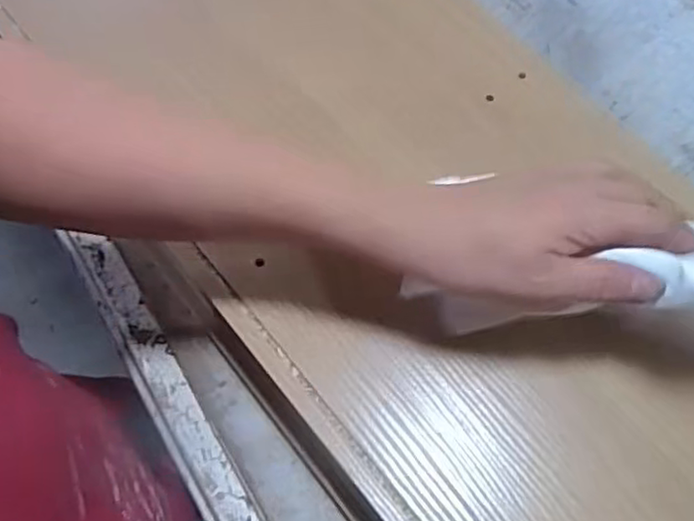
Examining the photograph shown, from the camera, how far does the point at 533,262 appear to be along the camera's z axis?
0.289 m

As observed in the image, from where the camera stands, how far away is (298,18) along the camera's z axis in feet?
1.638

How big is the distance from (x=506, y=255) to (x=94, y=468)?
19.1 centimetres

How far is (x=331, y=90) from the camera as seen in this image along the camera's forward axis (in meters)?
0.477

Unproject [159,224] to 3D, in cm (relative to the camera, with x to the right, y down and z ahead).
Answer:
(-8.4, -1.8, 31.4)

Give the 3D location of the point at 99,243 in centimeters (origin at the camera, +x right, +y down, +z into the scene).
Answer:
(-17.9, -1.4, 51.1)

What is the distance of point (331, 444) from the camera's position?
14.35 inches

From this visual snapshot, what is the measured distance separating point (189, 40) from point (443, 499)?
1.197 ft

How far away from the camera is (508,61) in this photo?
0.453 m

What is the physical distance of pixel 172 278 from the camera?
47.9 centimetres

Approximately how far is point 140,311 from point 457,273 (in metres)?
0.275

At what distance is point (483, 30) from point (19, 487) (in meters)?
0.392

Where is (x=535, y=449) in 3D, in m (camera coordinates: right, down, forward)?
(0.103, 0.100, 0.351)

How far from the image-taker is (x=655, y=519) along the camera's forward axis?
32.9 cm

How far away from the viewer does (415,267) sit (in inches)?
11.95

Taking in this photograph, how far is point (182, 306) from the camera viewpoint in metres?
0.472

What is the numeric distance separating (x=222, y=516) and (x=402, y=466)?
5.52 inches
